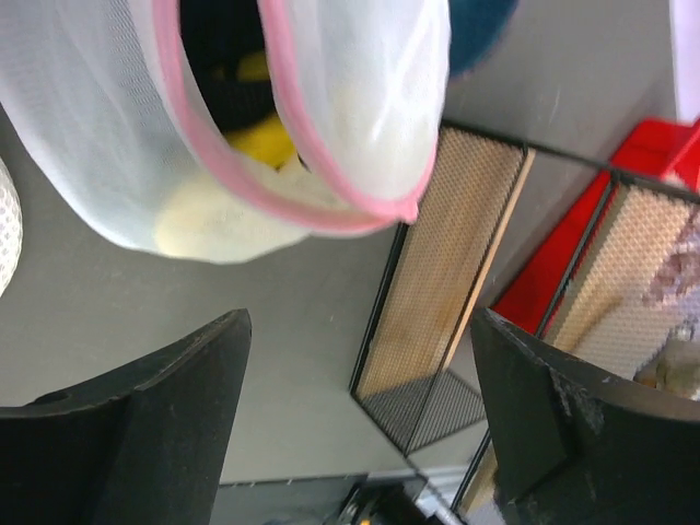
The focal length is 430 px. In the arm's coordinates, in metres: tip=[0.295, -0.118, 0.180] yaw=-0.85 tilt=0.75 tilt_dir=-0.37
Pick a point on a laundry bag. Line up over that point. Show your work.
Laundry bag: pixel (341, 59)
Going straight down, the gripper lands at: (261, 243)
Gap right in the picture ≈ 0.014 m
Gap up in the picture ≈ 0.080 m
Picture right, in the arm's axes = (cos(yaw), sin(yaw)) = (cos(-0.85), sin(-0.85)) = (0.660, -0.751)
Picture up, in the arm's axes = (-sin(yaw), cos(yaw)) = (0.751, 0.660)
Move = gap right × picture right + gap up × picture up = 0.014 × (0.660, -0.751) + 0.080 × (0.751, 0.660) = (0.069, 0.042) m
New position = tip + move = (0.295, -0.118) + (0.069, 0.042) = (0.364, -0.076) m
Length of the move = √(0.069² + 0.042²) = 0.081 m
Already lined up (within 0.02 m)? 0.081 ≥ 0.02, so no
